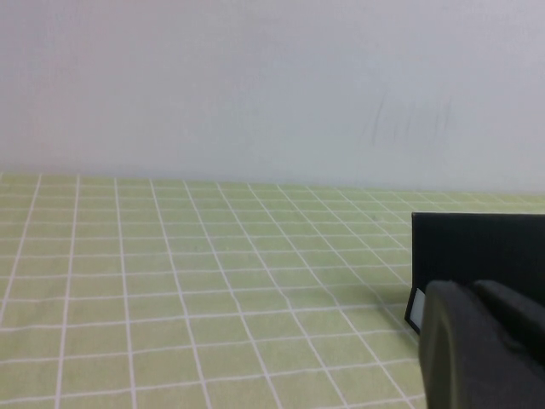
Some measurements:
In this image, the depth of the spot at (x=326, y=33) is roughly 79 cm.
The estimated depth of the spot at (x=47, y=156) from the camera is 75 cm.
The camera is separated from the spot at (x=303, y=223) by 71 cm.
The spot at (x=501, y=336) lies at roughly 8 cm from the camera.
Of the two, the spot at (x=521, y=201) and the spot at (x=489, y=247), the farther is the spot at (x=521, y=201).
Seen from the camera, the spot at (x=324, y=25) lies at a depth of 78 cm.
